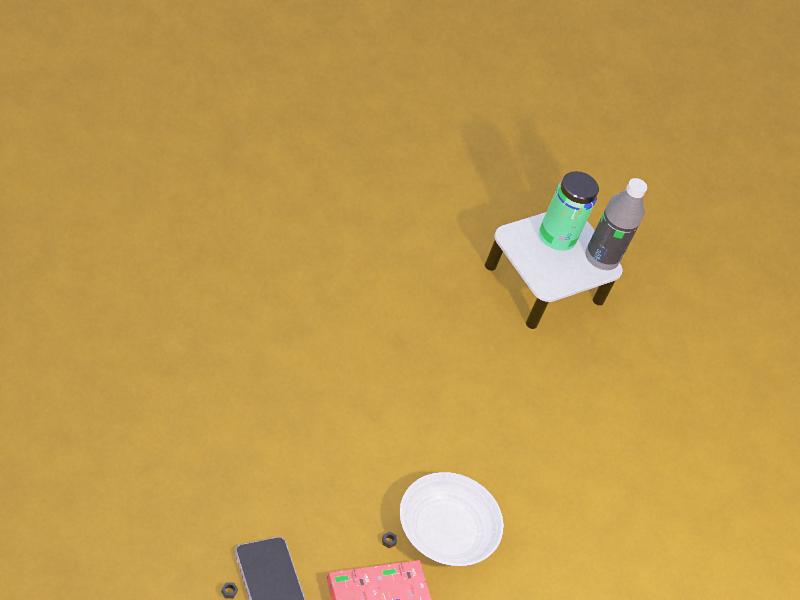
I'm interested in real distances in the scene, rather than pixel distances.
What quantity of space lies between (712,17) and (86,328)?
153.6 centimetres

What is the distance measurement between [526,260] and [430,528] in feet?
1.643

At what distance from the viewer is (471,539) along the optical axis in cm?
211.6

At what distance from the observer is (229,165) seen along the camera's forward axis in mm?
2479

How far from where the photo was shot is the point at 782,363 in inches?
97.28

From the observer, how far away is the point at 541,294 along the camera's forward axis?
7.659 ft

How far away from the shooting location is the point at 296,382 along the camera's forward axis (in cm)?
222.7

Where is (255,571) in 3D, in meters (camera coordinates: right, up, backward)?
(-0.199, -0.373, -2.004)

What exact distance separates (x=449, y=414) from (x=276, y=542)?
366 mm

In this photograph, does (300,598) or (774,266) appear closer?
(300,598)

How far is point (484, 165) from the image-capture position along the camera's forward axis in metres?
2.614

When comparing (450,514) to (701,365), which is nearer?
(450,514)

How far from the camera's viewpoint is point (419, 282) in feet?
7.898

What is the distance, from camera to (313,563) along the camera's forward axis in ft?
6.695

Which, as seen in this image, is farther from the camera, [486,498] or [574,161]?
[574,161]

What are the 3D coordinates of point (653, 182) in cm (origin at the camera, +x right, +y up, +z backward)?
(46.7, 21.6, -268.3)

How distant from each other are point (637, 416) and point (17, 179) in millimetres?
1069
